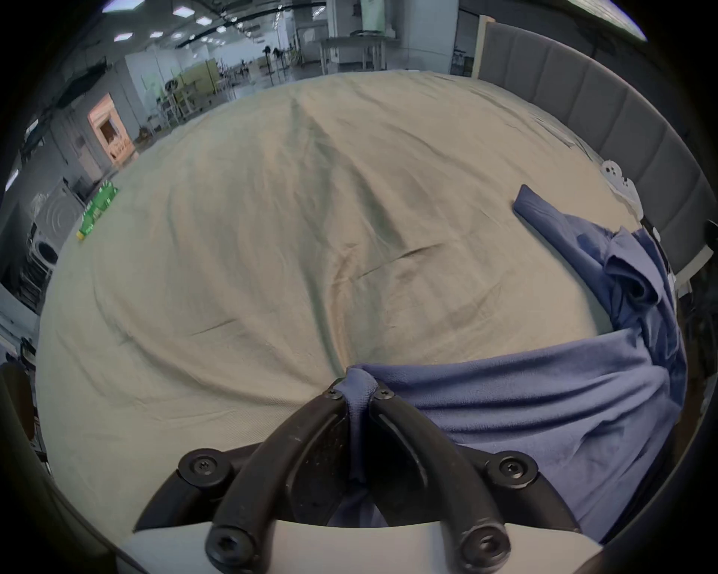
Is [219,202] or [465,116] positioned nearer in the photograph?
[219,202]

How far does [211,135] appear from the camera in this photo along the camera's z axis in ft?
0.758

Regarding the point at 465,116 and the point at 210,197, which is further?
the point at 465,116

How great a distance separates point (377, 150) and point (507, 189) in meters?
0.121

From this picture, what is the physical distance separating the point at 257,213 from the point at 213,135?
268 millimetres

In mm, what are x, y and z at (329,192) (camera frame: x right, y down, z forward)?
(-21, -66, 136)

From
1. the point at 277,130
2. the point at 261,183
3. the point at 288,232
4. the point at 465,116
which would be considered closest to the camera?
the point at 288,232

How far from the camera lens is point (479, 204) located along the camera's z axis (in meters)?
0.141

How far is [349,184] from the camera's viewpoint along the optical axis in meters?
0.139

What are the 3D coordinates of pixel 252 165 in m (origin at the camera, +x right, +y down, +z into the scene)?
(-0.099, -0.113, 0.160)

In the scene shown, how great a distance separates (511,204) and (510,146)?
0.449 feet

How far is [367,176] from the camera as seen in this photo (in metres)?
0.144

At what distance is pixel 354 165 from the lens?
0.151 m

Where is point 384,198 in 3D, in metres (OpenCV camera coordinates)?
(0.017, -0.059, 0.133)

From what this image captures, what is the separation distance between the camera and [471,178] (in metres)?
0.147

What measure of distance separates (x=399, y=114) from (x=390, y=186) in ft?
0.564

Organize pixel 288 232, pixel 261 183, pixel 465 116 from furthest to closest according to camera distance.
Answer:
pixel 465 116, pixel 261 183, pixel 288 232

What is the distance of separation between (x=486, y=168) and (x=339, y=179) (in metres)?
0.139

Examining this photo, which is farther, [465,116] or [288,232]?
[465,116]

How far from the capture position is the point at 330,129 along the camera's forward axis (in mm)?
188

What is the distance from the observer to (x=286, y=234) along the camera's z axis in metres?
0.125

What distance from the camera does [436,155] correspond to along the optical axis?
0.161 meters

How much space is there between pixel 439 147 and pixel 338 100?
0.676ft
